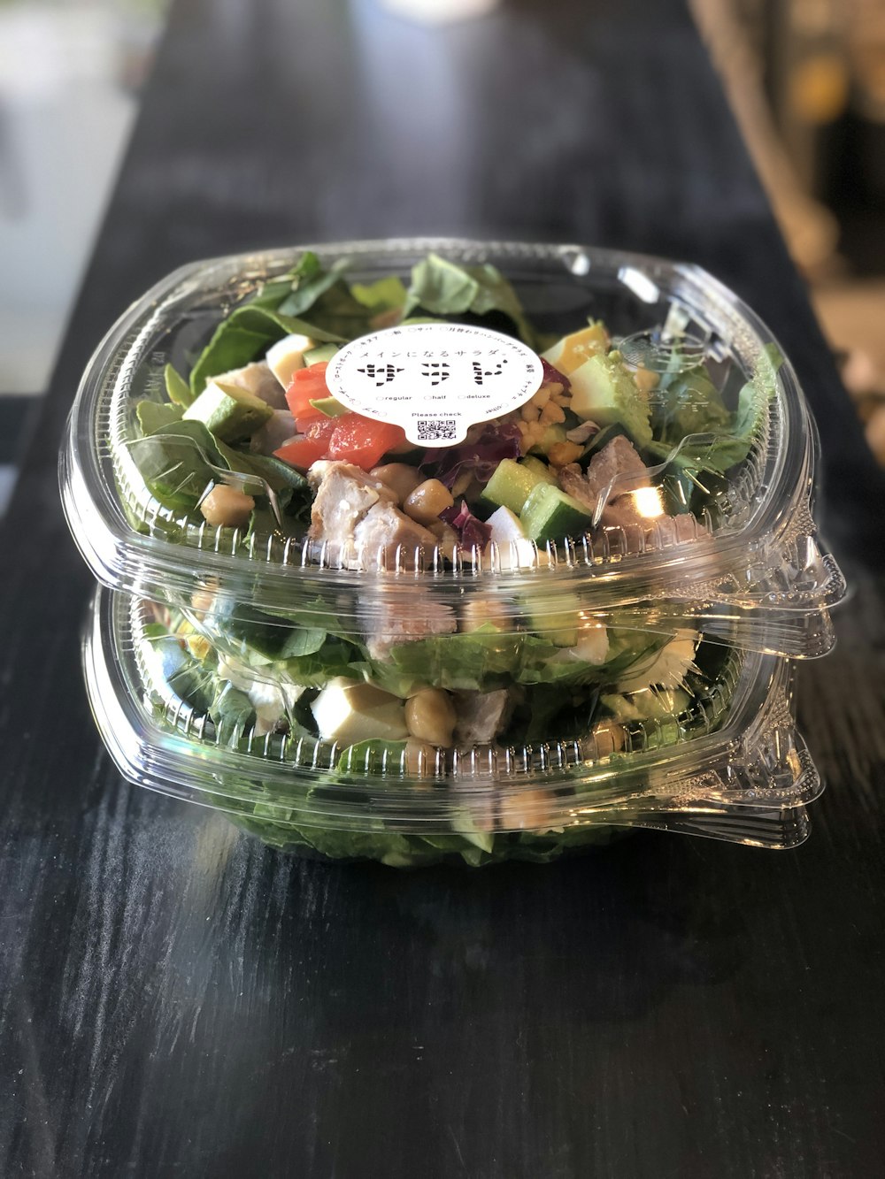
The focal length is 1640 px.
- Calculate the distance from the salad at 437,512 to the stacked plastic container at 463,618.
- 3.1 cm.
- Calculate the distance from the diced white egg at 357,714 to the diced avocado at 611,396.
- 10.0 cm.
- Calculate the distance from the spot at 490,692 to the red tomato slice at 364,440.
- 6.8 cm.
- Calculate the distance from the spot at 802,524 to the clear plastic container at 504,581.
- 7.7 cm.
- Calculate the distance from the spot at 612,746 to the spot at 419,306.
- 14.5 cm.
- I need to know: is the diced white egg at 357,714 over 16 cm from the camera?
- Yes.
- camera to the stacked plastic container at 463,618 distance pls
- 36.7 cm.
